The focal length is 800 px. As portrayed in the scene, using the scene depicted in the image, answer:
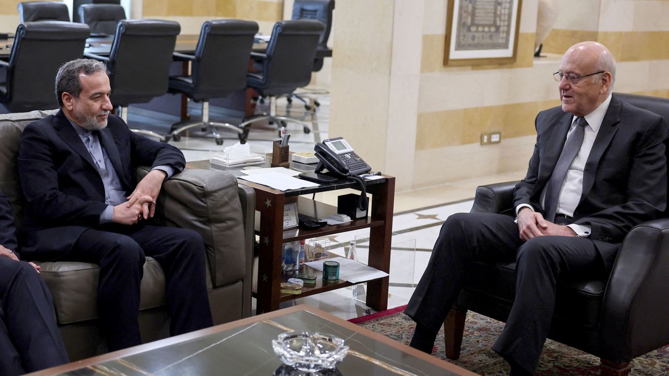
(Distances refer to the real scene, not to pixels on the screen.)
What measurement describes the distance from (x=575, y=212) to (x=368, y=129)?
276cm

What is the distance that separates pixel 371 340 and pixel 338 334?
0.09 metres

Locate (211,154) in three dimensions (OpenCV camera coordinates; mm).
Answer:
(-549, -151, 3574)

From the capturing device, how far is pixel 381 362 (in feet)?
6.80

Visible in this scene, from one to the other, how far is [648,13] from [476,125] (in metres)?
2.88

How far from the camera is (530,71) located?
6.46 meters

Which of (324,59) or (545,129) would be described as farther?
(324,59)

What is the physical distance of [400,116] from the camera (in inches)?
220

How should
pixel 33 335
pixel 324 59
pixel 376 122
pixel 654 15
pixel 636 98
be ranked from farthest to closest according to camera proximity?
pixel 324 59, pixel 654 15, pixel 376 122, pixel 636 98, pixel 33 335

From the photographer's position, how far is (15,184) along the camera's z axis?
9.29 feet

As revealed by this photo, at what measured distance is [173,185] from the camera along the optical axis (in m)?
2.92

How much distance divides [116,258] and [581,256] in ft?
5.09

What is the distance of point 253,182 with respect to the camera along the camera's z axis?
10.5ft

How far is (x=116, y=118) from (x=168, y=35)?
328 cm

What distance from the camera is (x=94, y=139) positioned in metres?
3.00

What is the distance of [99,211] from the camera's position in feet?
9.18

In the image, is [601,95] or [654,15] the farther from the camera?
[654,15]

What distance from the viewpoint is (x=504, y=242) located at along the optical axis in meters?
2.91

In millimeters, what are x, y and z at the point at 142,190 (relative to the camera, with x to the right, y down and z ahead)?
(-689, 8, 2867)

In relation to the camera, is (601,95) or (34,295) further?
(601,95)

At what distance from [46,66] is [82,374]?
13.7ft

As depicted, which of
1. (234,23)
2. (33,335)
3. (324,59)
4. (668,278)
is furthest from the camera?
(324,59)

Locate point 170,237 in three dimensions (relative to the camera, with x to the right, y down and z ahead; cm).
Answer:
(-57, 17, 277)
